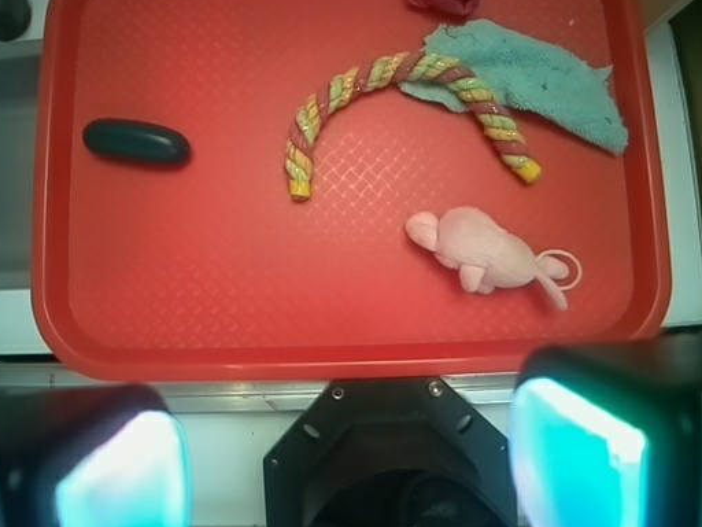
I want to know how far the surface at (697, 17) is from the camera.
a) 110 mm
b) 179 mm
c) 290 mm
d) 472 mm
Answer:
c)
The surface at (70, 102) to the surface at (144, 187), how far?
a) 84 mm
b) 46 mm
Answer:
a)
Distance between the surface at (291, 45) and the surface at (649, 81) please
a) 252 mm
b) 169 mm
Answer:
a)
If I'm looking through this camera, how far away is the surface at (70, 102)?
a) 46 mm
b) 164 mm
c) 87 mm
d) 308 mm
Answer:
d)
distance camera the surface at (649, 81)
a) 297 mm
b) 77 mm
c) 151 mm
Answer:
a)
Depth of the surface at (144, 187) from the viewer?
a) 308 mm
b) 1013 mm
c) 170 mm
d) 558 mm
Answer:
a)
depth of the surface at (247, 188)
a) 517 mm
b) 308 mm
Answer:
b)
